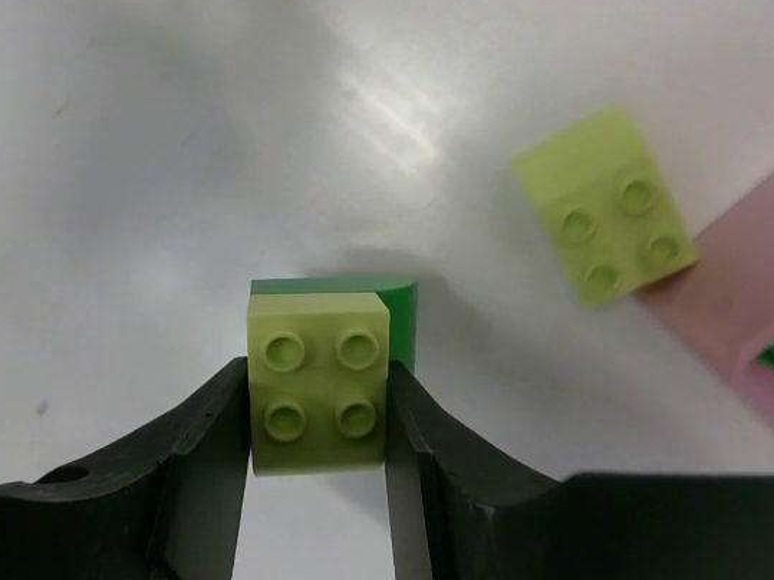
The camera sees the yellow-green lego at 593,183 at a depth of 148 mm.
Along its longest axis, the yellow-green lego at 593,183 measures 48 mm.
